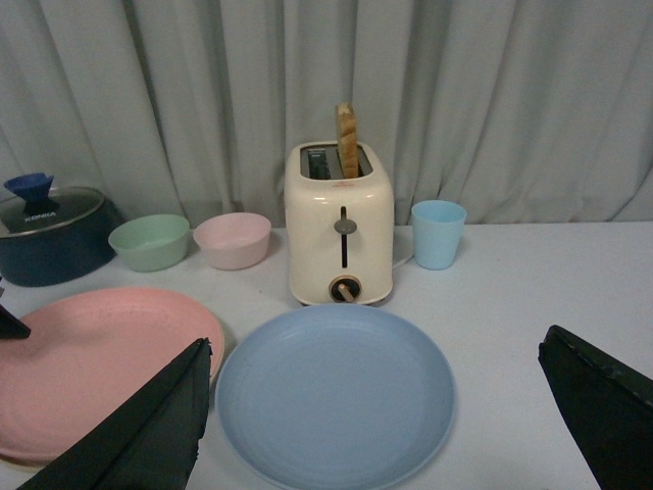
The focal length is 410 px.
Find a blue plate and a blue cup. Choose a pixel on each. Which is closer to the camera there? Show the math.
Blue plate: at (335, 393), depth ~ 40.8 cm
Blue cup: at (439, 233), depth ~ 56.5 cm
Comparison: 40.8 < 56.5
Closer: blue plate
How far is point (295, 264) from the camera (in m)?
0.499
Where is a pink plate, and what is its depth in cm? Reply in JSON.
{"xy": [96, 362], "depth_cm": 44.7}
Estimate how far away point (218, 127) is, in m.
0.608
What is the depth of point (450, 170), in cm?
65.1
